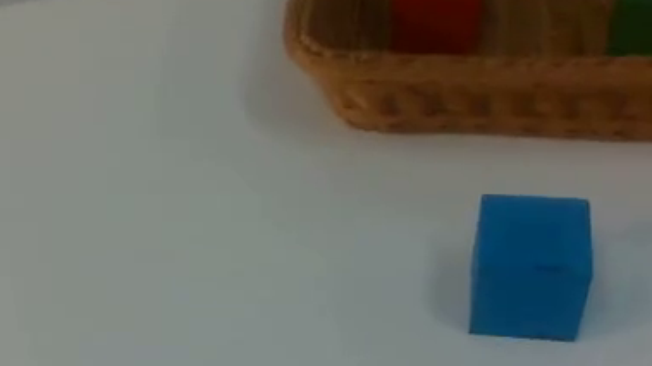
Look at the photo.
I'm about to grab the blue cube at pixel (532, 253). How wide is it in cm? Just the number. 5.0
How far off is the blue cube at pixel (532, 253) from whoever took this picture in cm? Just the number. 47.1
